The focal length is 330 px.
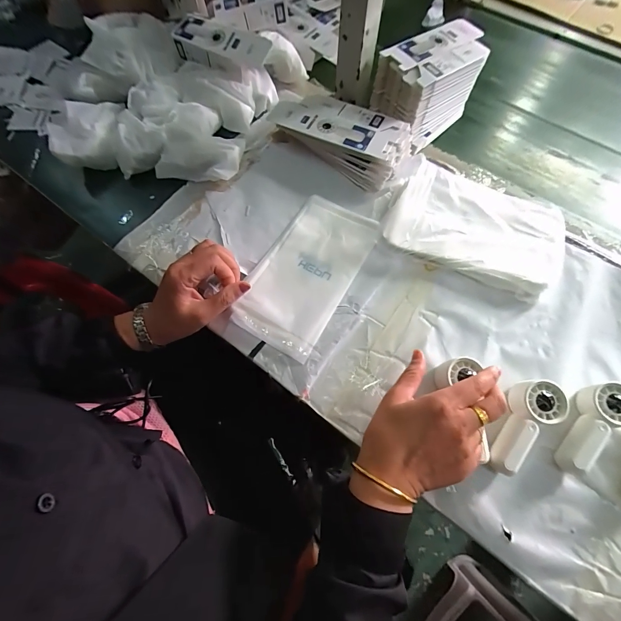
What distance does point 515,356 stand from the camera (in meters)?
0.405

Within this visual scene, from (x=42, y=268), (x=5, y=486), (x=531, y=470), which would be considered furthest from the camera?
(x=42, y=268)

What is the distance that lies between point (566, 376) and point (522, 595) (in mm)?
905

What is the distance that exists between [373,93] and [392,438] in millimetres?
518

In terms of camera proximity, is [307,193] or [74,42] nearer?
[307,193]

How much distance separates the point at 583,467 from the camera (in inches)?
13.09

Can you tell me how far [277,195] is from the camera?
0.498m

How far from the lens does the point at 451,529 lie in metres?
0.957

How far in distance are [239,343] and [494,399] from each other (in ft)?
0.933

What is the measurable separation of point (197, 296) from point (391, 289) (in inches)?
9.70

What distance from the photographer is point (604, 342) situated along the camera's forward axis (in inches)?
15.97

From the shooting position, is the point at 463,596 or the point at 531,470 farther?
the point at 463,596

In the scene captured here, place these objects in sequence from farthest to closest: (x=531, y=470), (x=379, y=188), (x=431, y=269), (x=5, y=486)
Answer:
(x=379, y=188)
(x=431, y=269)
(x=531, y=470)
(x=5, y=486)

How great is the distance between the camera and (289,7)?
648 mm

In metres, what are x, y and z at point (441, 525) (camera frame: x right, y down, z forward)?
(0.383, 0.626, 0.959)

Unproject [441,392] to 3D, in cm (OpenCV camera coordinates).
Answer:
(12.3, 7.7, 30.7)

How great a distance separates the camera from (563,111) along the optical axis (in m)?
0.656

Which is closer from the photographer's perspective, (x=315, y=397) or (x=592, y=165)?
(x=315, y=397)

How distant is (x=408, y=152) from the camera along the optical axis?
49.4cm

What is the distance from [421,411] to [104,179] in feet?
1.865

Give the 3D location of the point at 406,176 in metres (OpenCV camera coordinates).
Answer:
(0.141, -0.198, 0.485)

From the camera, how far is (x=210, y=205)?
0.486 m

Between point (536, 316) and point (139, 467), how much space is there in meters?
0.470
